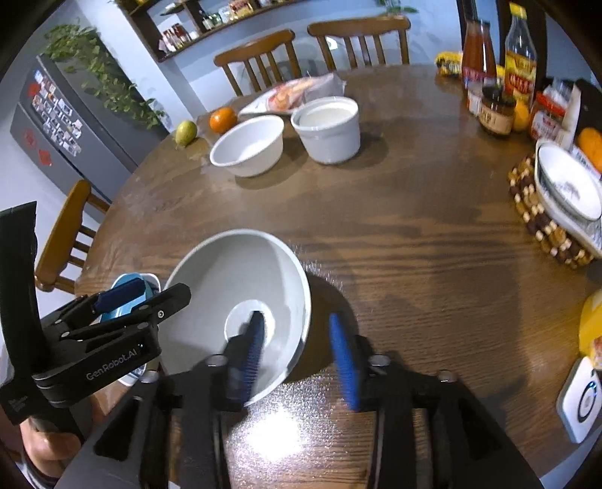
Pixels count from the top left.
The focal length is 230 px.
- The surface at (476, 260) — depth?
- 16.8cm
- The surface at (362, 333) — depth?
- 17.5cm
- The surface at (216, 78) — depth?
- 107.9cm
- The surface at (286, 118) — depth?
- 38.4cm
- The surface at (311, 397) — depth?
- 16.2cm
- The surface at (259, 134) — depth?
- 32.8cm
